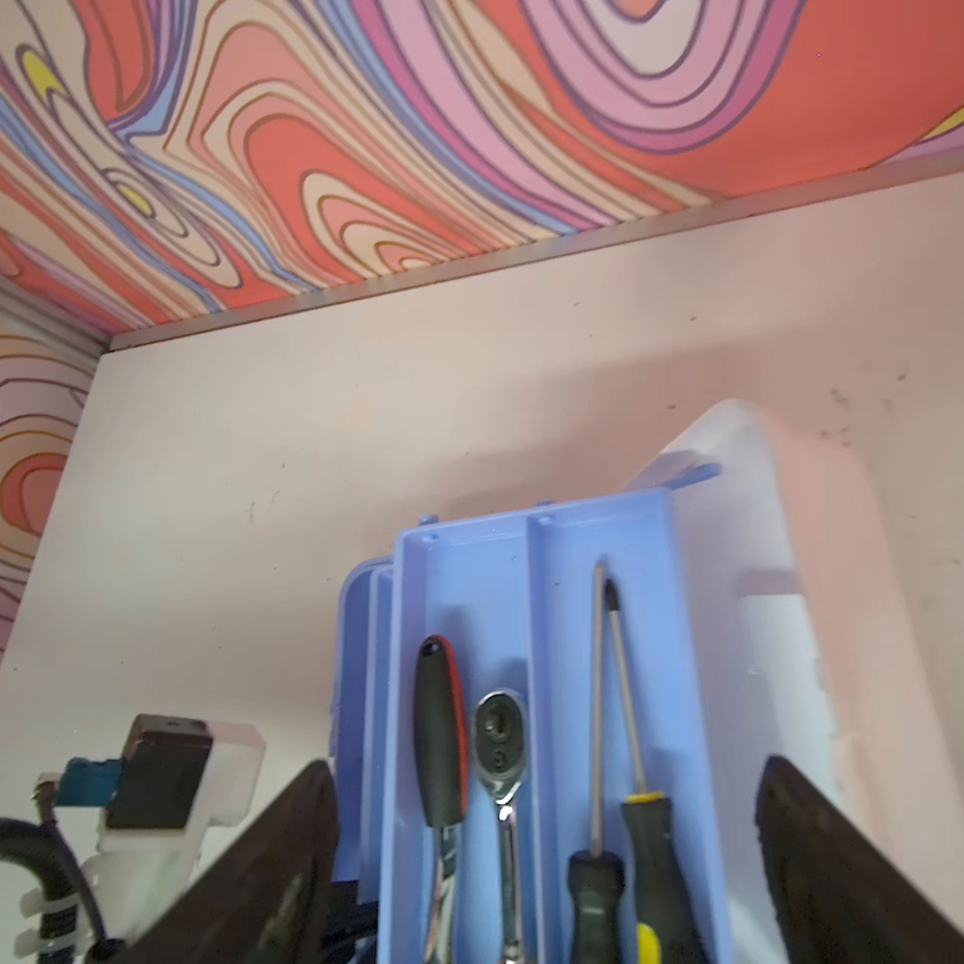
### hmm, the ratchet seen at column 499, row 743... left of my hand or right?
left

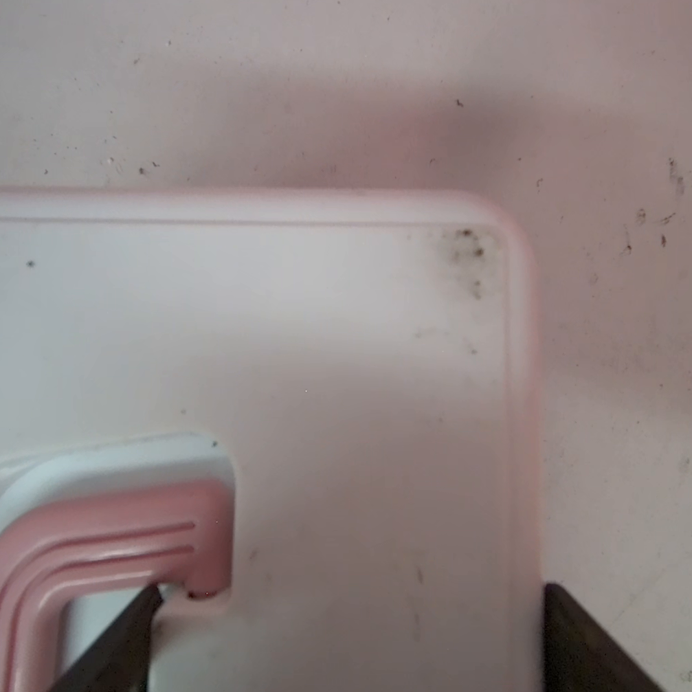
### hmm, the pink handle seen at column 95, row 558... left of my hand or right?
left

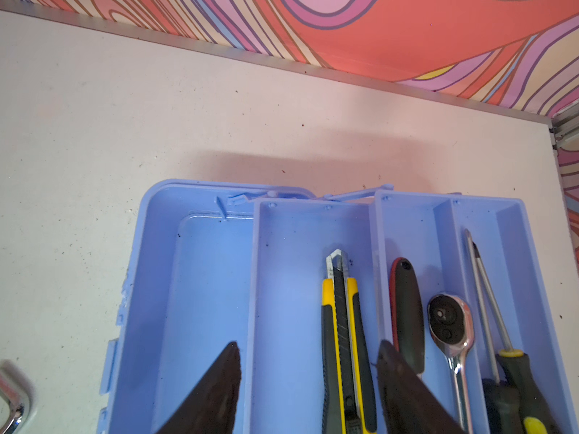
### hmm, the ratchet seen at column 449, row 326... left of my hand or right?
right

